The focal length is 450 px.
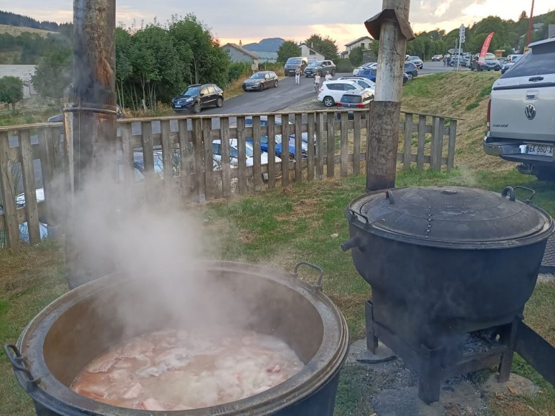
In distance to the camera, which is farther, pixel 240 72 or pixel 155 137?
pixel 240 72

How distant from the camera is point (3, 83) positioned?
4.24m

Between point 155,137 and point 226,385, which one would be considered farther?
point 155,137

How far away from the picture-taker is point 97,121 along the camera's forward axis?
2654 millimetres

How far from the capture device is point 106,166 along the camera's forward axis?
2.80m

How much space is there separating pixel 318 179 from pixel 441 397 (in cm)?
645

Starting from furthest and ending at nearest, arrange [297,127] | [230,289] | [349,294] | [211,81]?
1. [211,81]
2. [297,127]
3. [349,294]
4. [230,289]

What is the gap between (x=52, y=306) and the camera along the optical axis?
2.39 meters

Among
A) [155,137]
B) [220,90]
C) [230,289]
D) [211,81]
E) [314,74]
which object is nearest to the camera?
[230,289]

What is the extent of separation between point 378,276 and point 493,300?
25.5 inches

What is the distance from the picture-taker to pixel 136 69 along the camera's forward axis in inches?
1144

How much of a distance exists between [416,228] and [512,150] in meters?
5.11

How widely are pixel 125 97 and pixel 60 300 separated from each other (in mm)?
30133

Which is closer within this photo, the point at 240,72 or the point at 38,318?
the point at 38,318

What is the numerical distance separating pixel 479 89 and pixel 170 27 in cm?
2247

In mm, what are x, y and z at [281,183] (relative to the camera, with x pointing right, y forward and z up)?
(70, 8695, 463)

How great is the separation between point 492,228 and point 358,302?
196cm

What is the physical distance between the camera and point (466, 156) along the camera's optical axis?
1203cm

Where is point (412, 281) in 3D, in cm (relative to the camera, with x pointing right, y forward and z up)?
(78, 262, -43)

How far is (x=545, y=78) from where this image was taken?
242 inches

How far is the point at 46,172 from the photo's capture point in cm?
580

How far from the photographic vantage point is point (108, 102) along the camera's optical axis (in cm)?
269

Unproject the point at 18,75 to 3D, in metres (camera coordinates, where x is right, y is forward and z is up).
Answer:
(-2.35, 4.11, 1.20)
